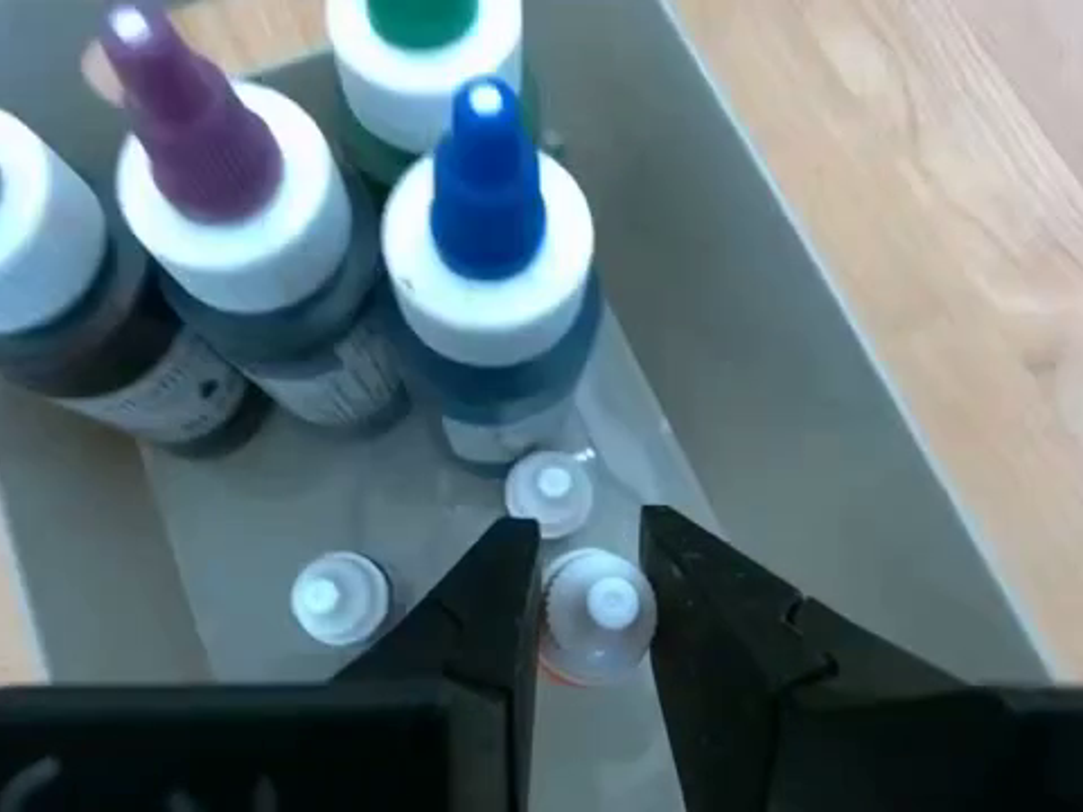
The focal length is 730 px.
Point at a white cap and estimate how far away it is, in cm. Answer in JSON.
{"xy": [341, 585], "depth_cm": 13.7}
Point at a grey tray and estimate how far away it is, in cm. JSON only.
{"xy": [743, 427], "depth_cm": 15.3}
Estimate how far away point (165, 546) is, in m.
0.172
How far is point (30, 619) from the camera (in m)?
0.116
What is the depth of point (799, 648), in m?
0.064
